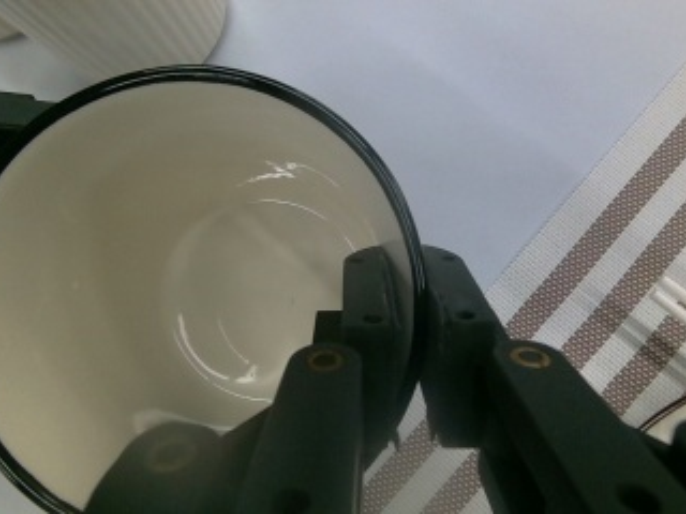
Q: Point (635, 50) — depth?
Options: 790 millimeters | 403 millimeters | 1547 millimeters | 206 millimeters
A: 206 millimeters
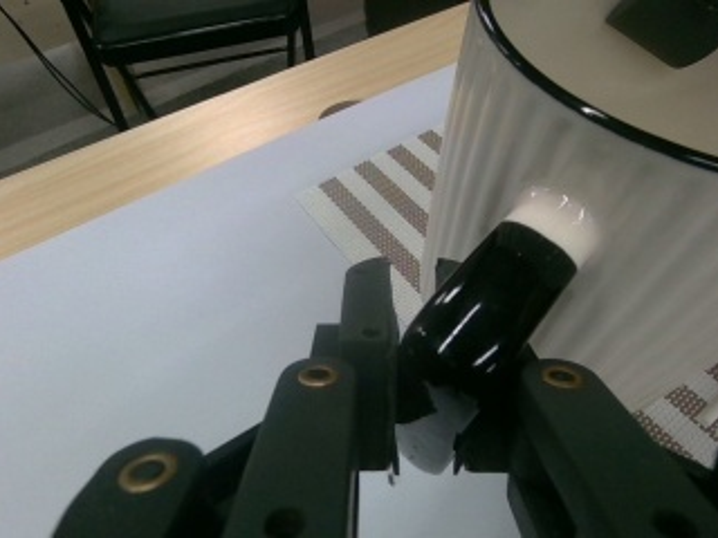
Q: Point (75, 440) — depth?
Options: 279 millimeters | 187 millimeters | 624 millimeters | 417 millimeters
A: 187 millimeters
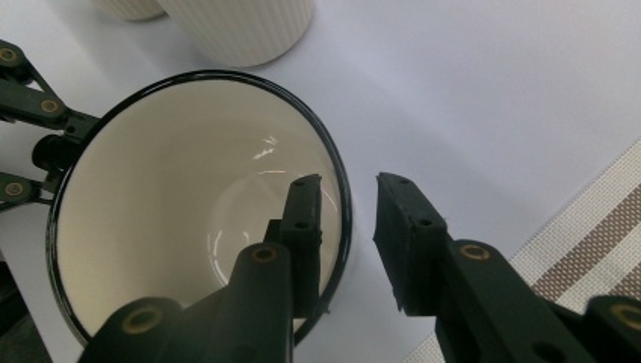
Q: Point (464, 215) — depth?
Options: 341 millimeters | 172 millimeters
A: 172 millimeters
